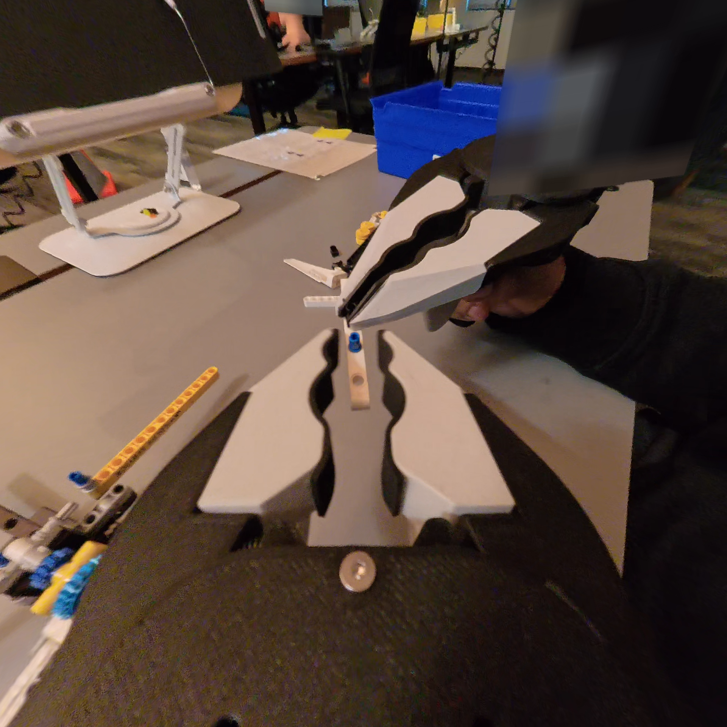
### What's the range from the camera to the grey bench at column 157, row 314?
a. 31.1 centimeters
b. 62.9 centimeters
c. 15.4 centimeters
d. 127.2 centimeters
a.

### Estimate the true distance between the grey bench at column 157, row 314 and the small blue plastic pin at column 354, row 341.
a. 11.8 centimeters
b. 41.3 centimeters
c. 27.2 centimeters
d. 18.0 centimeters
c.

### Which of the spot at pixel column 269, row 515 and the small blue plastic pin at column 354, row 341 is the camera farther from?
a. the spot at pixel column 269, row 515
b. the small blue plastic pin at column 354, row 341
b.

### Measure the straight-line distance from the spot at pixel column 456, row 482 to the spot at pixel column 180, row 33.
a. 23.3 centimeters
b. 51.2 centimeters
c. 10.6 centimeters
b.

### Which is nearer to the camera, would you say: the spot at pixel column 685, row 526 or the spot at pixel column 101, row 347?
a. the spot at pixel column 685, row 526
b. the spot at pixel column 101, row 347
a.

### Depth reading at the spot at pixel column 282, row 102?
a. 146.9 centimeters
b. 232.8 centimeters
b.

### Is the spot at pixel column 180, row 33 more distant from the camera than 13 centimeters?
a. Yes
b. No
a.

